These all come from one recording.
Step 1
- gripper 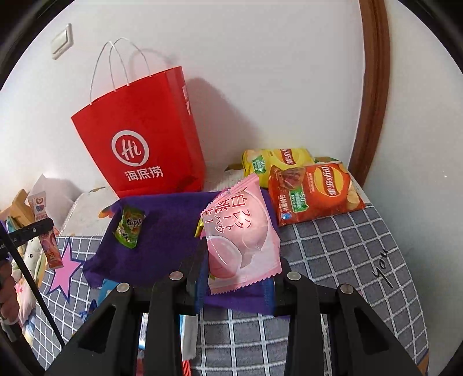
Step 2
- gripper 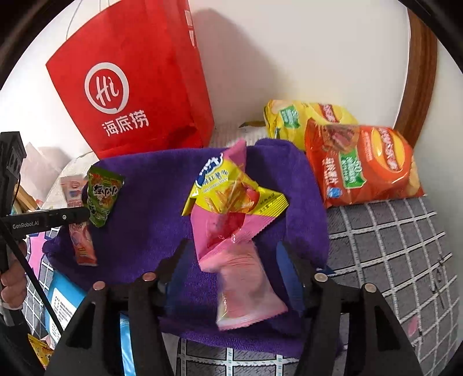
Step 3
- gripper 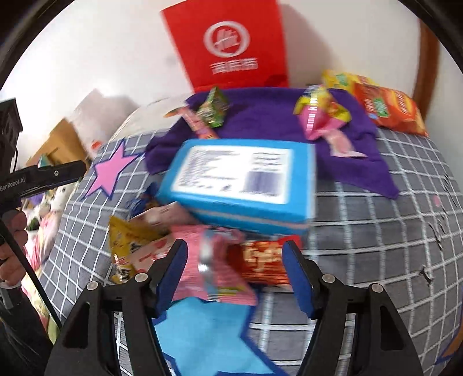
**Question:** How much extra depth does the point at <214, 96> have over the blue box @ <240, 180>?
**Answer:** 122 mm.

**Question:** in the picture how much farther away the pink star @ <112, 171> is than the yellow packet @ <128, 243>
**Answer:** 160 mm.

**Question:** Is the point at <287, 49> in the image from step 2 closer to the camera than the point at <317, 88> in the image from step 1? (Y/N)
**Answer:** Y.

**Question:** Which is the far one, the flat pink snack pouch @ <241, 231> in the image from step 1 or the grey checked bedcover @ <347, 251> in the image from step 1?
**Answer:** The grey checked bedcover.

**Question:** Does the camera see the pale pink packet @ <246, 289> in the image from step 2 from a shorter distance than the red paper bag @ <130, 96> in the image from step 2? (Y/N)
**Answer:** Y.

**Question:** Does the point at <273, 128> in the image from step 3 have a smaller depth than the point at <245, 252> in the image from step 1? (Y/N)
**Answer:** N.

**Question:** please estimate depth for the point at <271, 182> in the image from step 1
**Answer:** 337 mm.

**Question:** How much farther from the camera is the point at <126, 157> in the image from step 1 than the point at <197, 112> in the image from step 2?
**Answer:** 70 mm.

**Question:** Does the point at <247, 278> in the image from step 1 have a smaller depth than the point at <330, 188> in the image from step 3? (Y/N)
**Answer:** Y.

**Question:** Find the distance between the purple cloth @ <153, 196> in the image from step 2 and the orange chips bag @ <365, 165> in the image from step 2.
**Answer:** 272 mm.

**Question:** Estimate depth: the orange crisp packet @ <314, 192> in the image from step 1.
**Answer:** 305 mm.

